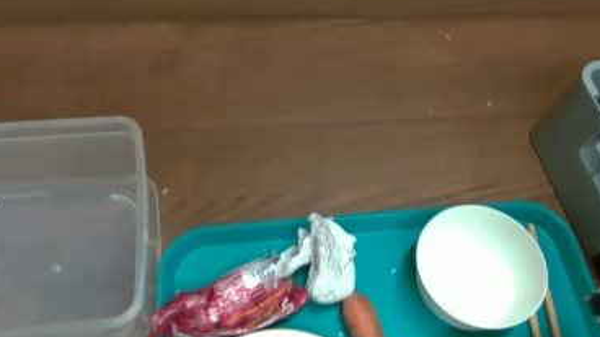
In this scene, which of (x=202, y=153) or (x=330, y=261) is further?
(x=202, y=153)

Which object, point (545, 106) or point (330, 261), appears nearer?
point (330, 261)

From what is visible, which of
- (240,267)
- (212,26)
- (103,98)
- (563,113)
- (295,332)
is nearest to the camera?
(295,332)

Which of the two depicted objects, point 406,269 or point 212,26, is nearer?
point 406,269

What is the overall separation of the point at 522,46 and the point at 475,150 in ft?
0.619

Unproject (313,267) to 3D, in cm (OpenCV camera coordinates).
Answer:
(1.2, 8.9, 47.0)

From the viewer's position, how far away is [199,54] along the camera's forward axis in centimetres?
64.7

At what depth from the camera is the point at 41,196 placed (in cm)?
52.5

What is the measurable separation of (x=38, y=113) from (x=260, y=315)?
34.0 cm

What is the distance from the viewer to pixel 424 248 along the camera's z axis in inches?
18.78

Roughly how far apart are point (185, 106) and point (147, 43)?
10.9 centimetres

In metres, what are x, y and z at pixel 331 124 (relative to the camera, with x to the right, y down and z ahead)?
(0.036, -0.048, 0.603)

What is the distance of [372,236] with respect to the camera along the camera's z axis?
526 mm

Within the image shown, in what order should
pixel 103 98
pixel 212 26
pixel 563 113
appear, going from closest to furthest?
pixel 563 113, pixel 103 98, pixel 212 26

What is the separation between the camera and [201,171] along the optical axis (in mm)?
559

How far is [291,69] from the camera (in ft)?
2.111

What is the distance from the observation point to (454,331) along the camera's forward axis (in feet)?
1.569

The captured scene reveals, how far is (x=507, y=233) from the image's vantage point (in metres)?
0.492

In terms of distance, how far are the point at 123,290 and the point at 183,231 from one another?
7.9 cm

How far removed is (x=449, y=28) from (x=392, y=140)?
0.203m

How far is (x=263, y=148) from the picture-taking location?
1.900ft

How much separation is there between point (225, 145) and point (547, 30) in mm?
455

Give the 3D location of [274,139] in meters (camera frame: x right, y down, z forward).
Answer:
(-0.027, -0.031, 0.587)
